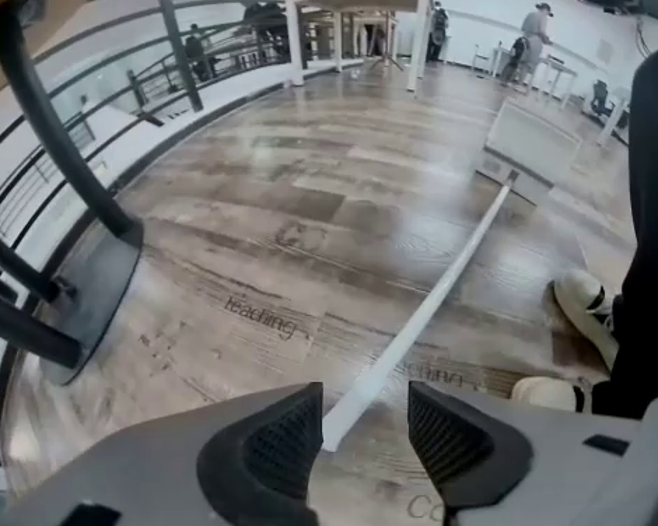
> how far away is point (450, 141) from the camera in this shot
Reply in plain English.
Seen from the camera, point (450, 141) lies at a depth of 67.5 centimetres.
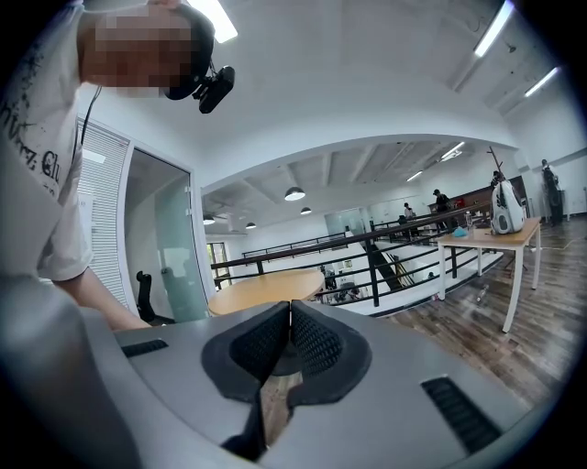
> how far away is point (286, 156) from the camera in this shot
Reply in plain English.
Seen from the camera, point (286, 156) lies at a depth of 167.2 centimetres.
